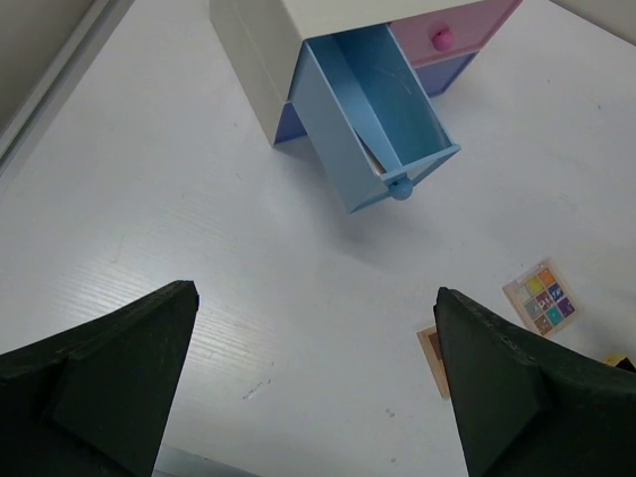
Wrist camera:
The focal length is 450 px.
- Depth estimate for the point at column 373, row 291, please. (Unit: inches)
- 17.2 inches
- Guess how far the point at column 298, row 317 is from the lens. (Unit: inches)
- 16.2 inches
- In terms of distance from the camera, does the point at column 176, row 197 exceed the point at column 184, row 456?
- yes
- What distance separates the point at column 616, row 5 from the camera (inches)?
- 25.2 inches
- What's the range from the camera to the point at column 348, row 341 (inches)?
- 16.4 inches
